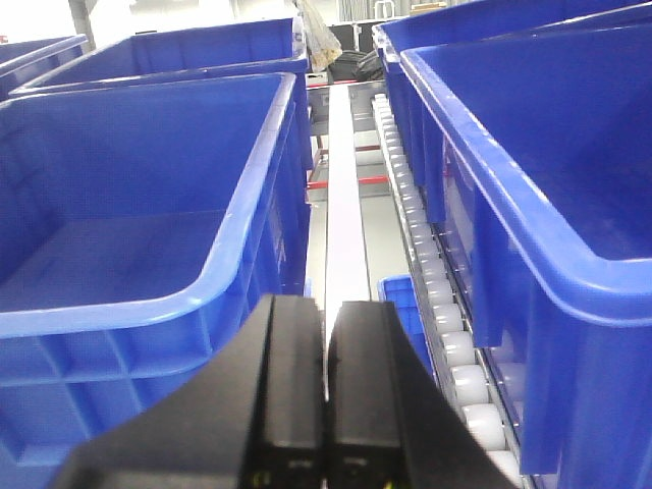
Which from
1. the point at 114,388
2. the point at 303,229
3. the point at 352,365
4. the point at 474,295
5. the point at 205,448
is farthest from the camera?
the point at 303,229

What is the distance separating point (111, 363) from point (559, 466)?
8.75 inches

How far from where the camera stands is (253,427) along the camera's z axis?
0.07m

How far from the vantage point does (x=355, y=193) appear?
62.5 centimetres

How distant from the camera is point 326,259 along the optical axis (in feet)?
1.68

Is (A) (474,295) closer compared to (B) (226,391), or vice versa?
(B) (226,391)

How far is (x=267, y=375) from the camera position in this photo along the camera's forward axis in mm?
87

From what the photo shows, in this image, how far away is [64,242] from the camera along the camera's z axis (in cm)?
60.1

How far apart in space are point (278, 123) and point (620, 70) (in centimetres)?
41.9

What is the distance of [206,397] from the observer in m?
0.08

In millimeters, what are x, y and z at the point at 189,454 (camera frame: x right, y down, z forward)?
(-15, 28, 62)

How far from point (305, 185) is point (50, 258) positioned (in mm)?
304

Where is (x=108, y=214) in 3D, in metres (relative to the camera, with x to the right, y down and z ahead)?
(-0.264, -0.010, 0.644)

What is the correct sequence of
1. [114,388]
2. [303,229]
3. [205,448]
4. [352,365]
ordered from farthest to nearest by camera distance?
[303,229] > [114,388] > [352,365] > [205,448]

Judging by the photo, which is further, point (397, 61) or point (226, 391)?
point (397, 61)

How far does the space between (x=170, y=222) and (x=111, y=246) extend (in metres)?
0.07

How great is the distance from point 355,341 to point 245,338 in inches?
0.82

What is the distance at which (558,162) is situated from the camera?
63.0 cm

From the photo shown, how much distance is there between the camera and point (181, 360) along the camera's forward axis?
0.20 m

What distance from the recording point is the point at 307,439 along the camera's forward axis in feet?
0.25

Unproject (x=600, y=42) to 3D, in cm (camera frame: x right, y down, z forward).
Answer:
(31.4, -19.9, 56.4)

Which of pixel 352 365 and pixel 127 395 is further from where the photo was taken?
pixel 127 395

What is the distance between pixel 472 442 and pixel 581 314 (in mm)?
124
